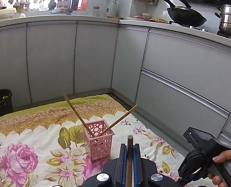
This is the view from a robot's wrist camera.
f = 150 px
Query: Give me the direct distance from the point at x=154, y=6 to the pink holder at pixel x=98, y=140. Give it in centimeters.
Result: 176.9 centimeters
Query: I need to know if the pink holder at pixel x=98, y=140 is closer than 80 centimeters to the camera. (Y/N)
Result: Y
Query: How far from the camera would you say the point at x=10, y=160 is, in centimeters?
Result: 35.9 centimeters
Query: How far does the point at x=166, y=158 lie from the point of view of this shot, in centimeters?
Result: 45.7 centimeters
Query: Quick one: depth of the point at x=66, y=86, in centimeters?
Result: 128.4 centimeters
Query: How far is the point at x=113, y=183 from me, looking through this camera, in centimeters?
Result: 7.3 centimeters
